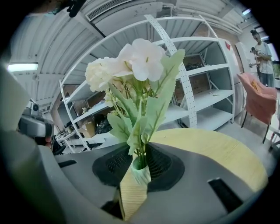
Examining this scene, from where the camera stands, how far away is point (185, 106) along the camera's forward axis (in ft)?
2.598

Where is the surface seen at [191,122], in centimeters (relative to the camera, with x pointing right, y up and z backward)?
(62.5, -13.7, -67.6)

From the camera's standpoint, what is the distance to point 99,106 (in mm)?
794

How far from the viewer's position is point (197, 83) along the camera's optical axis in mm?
1108

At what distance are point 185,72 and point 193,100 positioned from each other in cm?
32.2

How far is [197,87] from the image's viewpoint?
44.47 inches

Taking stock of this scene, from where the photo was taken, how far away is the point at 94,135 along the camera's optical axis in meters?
1.015

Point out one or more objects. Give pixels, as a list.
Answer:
- small pale green vase (141, 173)

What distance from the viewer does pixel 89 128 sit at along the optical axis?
977mm

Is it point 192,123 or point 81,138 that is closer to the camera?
point 192,123

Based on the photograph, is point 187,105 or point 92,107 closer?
point 187,105

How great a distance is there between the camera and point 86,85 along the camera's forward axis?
0.785 metres

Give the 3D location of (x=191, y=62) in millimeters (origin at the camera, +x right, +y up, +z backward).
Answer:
(1066, 1004, -985)

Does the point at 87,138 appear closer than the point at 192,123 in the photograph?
No

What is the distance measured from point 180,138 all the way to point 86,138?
1500 mm

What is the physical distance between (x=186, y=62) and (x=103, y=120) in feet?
6.328

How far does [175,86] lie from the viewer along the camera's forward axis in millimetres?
1186

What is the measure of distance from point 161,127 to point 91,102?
1818 mm
